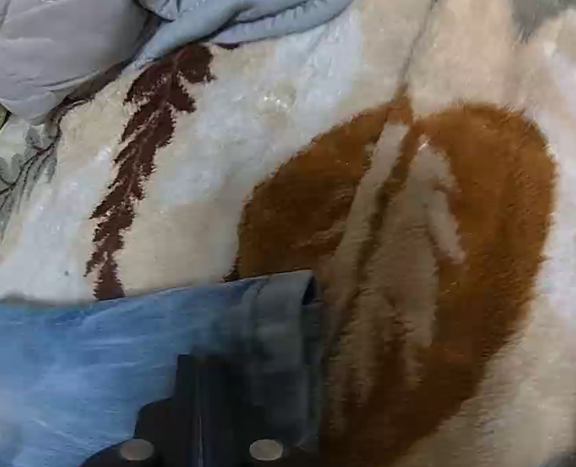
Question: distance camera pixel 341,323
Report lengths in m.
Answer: 0.118

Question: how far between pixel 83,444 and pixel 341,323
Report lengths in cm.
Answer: 11.1

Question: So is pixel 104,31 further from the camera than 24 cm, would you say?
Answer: no

